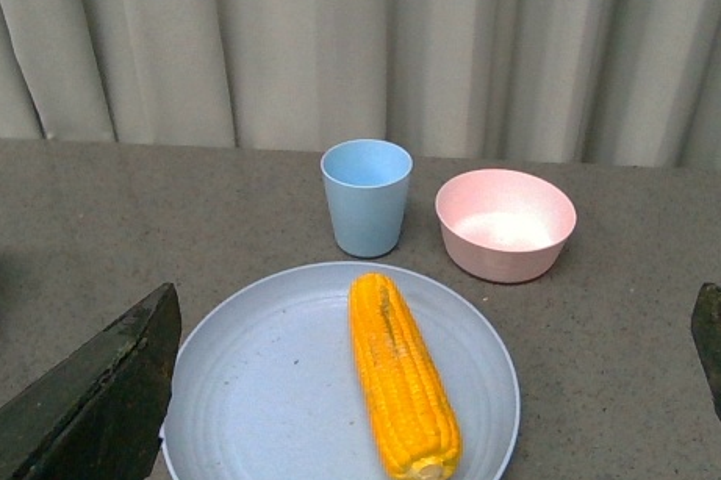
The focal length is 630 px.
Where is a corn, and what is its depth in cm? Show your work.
Location: (404, 379)
Endpoints: (363, 393), (436, 370)
Size in the image = sqrt((436 - 363)^2 + (393 - 370)^2) = 77 px
Real size: about 4.7 cm
Distance from the camera = focal length * real size / size in the image = 630 * 4.7 / 77 = 38.5 cm
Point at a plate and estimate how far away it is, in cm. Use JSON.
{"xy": [263, 402], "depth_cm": 41.5}
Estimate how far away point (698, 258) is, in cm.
55.6
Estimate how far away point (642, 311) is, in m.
0.497
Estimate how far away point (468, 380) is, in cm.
42.4
